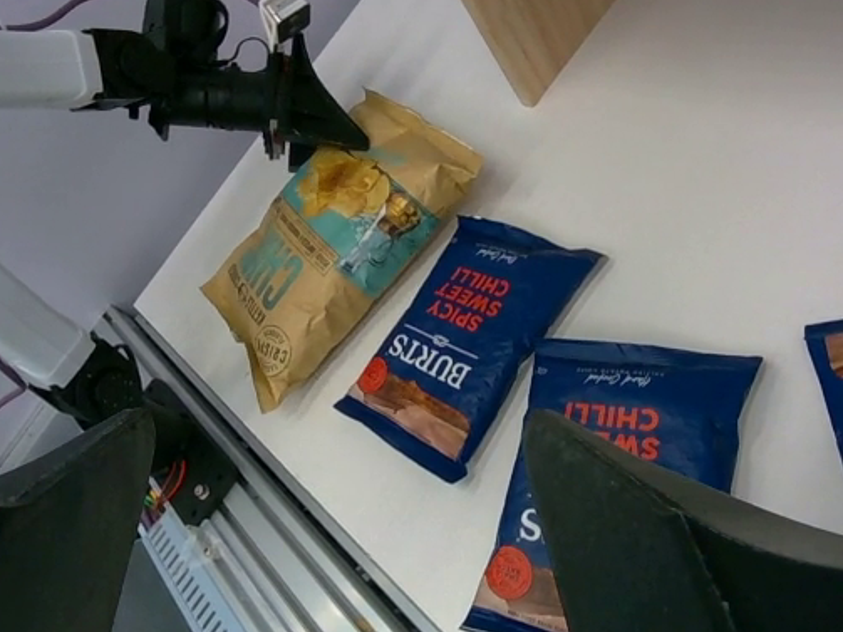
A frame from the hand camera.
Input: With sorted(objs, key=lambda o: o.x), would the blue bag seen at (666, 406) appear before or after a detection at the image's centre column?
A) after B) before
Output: A) after
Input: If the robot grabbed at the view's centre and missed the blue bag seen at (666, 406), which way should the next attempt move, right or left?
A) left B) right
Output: B) right
